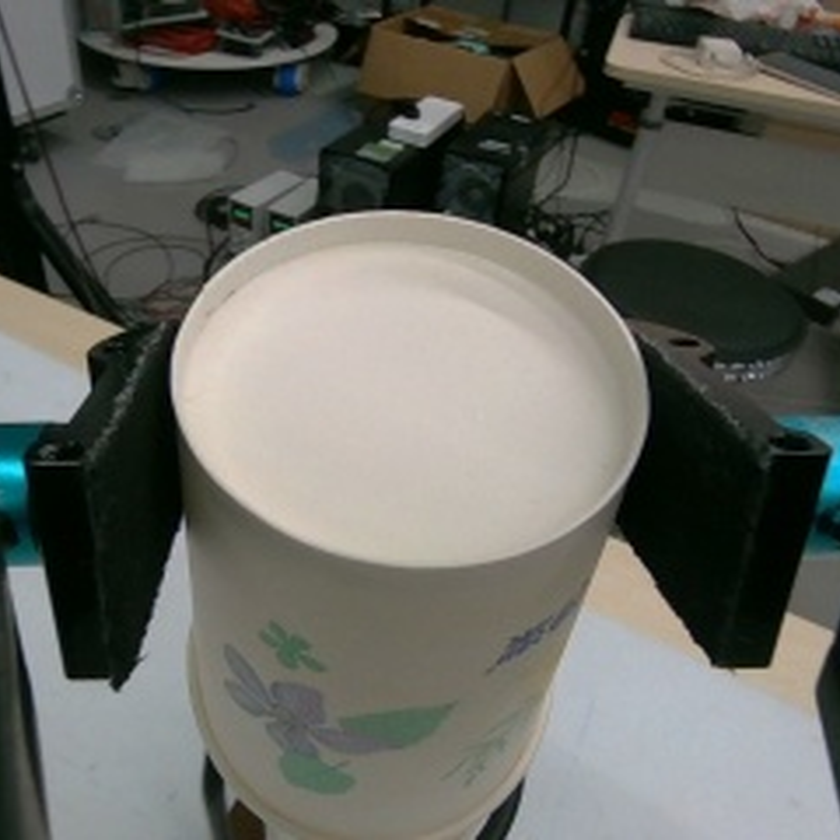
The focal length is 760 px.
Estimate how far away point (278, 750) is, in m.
0.104
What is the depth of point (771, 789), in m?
0.342
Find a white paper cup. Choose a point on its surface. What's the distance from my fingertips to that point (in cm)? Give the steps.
Where the fingertips would meet: pixel (391, 463), depth ≈ 11.2 cm
White paper cup: pixel (411, 379), depth ≈ 9.1 cm
Ahead = object depth - fingertip depth = 9.1 - 11.2 = -2.1 cm
Right of the fingertips ≈ 0.1 cm
Down from the fingertips ≈ -1.1 cm
Distance = √(ahead² + right² + down²) = √((-2.1)² + 0.1² + (-1.1)²) = 2.4 cm
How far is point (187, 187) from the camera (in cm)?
228.2
